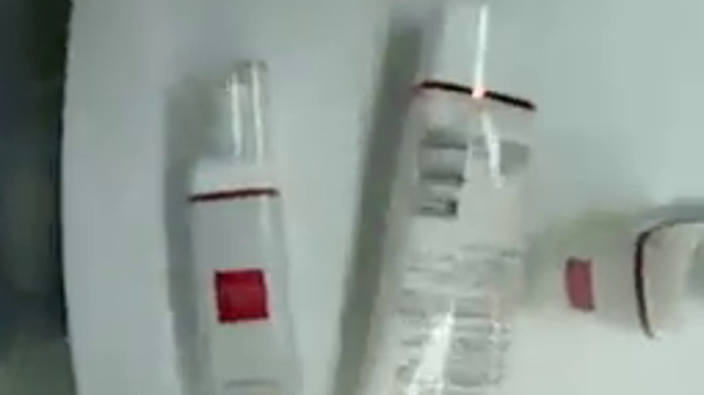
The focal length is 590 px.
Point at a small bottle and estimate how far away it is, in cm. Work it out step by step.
Location: (247, 357)
Edge pixels: (192, 266), (286, 256)
Span in the image = √((286 − 192)² + (266 − 256)²) = 95 px
Real span ≈ 2.8 cm
Depth = focal length × real span / span in the image = 590 × 2.8 / 95 = 17.4 cm
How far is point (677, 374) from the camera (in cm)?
21.9
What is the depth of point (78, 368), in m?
0.17
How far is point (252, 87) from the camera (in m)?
0.19
